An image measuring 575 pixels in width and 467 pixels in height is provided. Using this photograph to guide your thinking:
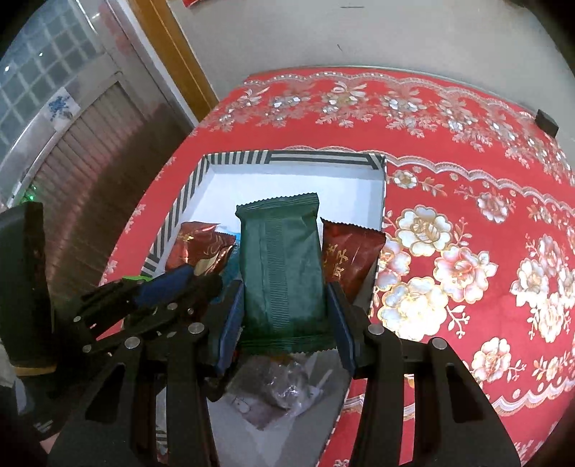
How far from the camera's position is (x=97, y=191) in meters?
0.387

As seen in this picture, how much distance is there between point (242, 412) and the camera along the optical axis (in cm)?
12.9

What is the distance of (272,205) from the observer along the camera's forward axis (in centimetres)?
13.2

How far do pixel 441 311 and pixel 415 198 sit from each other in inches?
4.65

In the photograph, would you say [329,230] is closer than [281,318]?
No

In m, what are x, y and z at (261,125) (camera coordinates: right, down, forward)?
(-0.039, -0.181, 0.331)

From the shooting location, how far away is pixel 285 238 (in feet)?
0.407

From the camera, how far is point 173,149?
22.70 inches

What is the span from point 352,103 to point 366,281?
0.970 ft

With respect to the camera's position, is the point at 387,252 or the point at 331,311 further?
the point at 387,252

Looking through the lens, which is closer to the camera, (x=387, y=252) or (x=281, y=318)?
(x=281, y=318)

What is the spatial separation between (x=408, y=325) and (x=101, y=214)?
0.630m

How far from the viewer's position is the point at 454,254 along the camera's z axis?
164mm

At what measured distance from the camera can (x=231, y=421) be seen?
0.465 feet

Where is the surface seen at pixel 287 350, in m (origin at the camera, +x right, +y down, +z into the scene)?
(0.002, 0.060, 0.105)

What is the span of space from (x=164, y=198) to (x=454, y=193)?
397 mm

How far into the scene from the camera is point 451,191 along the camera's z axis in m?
0.192
